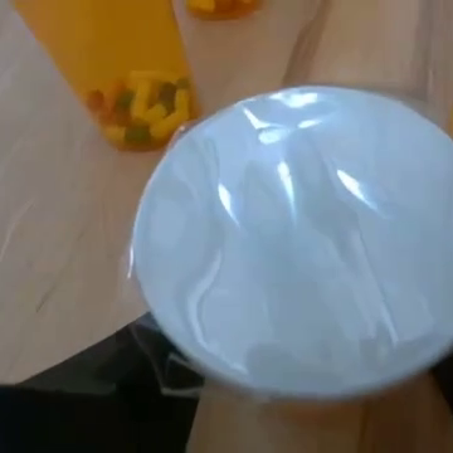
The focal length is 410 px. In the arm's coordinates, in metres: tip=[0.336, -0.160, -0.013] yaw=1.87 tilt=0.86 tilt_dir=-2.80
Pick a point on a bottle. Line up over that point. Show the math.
Bottle: pixel (315, 239)
Where the gripper would land: (317, 301)
Offset right in the image ≈ -0.001 m
Offset up in the image ≈ -0.002 m
Image right, in the arm's axes = (cos(yaw), sin(yaw)) = (cos(1.87), sin(1.87)) = (-0.295, 0.956)
Image up, in the arm's axes = (-sin(yaw), cos(yaw)) = (-0.956, -0.295)
Move = offset right × image right + offset up × image up = -0.001 × (-0.295, 0.956) + (-0.002) × (-0.956, -0.295) = (0.002, 0.000) m
New position = tip + move = (0.336, -0.160) + (0.002, 0.000) = (0.338, -0.160) m
Length of the move = √(0.002² + 0.000²) = 0.002 m
Already lined up (within 0.02 m)? 0.002 < 0.02, so yes
